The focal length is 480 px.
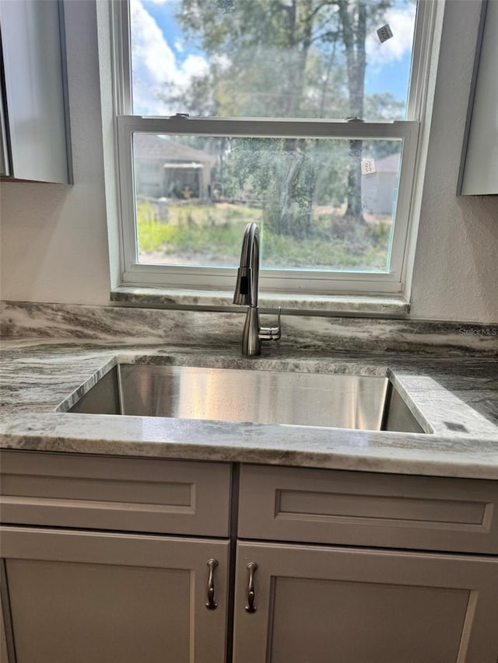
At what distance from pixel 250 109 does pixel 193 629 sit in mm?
1403

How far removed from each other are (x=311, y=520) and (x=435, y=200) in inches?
38.4

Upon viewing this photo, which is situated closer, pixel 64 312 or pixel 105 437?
pixel 105 437

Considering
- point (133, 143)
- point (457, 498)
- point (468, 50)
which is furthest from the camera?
point (133, 143)

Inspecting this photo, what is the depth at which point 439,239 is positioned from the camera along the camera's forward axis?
142 cm

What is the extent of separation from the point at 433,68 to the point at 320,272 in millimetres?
657

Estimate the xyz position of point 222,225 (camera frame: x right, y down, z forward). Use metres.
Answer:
(-0.09, -0.35, 1.57)

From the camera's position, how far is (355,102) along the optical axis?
1.46 meters

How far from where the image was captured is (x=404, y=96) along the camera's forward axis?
1447 millimetres

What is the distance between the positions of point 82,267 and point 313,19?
1020 mm

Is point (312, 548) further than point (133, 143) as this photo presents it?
No

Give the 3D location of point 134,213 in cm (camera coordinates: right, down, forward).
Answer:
(-38, -39, 157)

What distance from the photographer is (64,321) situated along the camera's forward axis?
1.54 metres

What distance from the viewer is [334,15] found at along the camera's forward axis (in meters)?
1.40

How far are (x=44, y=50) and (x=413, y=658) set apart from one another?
1.71 m

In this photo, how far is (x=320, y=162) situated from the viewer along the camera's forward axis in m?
1.49

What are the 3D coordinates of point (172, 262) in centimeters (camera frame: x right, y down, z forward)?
(-26, -23, 161)

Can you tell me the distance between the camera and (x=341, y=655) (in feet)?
3.34

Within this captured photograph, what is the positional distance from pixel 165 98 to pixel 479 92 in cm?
91

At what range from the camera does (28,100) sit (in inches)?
47.4

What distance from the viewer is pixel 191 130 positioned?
1.49 metres

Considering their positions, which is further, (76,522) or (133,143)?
(133,143)

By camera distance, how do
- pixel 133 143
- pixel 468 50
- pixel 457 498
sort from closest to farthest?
pixel 457 498, pixel 468 50, pixel 133 143
